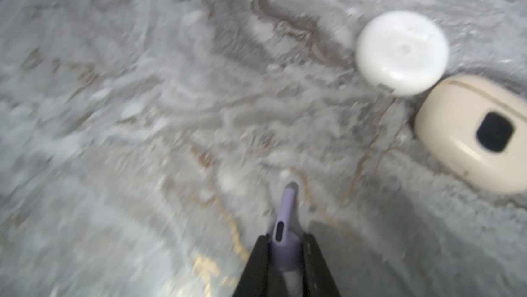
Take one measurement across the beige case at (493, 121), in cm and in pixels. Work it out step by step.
True size ≈ 4.4 cm
Opposite edges: (459, 175), (512, 93)
Size in pixels = √((512 - 459)² + (175 - 93)²) = 98 px
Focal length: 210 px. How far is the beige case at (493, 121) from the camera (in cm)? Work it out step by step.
Distance = focal length × true size / size in pixels = 210 × 4.4 / 98 = 9.4 cm
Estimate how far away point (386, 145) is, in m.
0.11
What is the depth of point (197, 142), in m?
0.12
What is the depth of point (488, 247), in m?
0.10
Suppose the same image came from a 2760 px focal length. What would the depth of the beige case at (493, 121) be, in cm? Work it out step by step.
Distance = focal length × true size / size in pixels = 2760 × 4.4 / 98 = 123.9 cm
